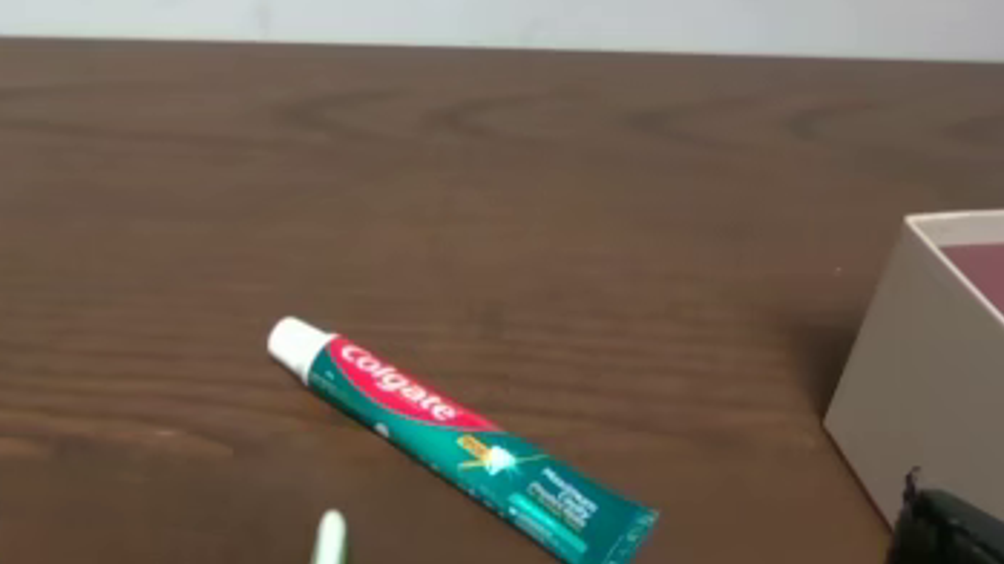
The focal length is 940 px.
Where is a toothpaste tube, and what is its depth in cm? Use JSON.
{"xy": [542, 496], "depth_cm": 28.9}
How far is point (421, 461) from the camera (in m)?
0.307
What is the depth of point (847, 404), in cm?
31.7
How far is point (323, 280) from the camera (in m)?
0.397
